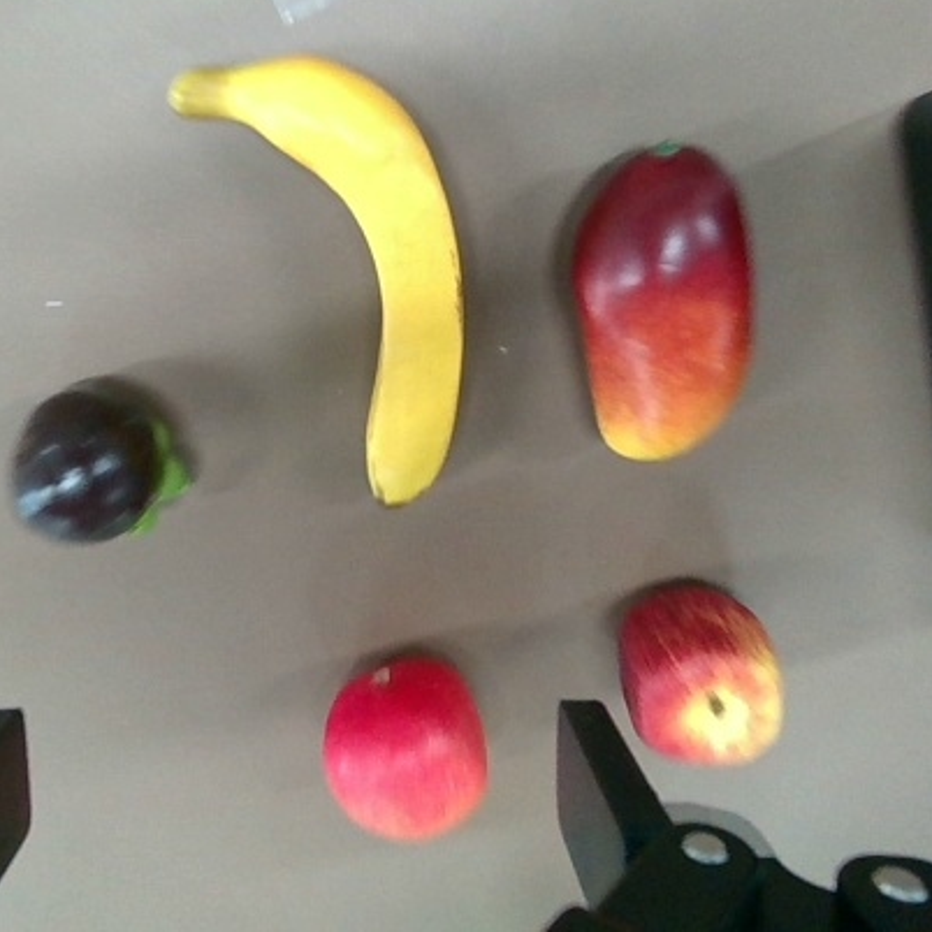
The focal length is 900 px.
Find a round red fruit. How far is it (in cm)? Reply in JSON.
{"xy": [406, 750], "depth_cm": 38.7}
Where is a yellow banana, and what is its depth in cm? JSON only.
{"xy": [406, 263], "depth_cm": 32.9}
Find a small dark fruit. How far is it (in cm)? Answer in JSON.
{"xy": [89, 467], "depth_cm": 34.7}
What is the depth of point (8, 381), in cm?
38.4
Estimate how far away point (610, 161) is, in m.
0.345
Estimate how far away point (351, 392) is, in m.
0.385
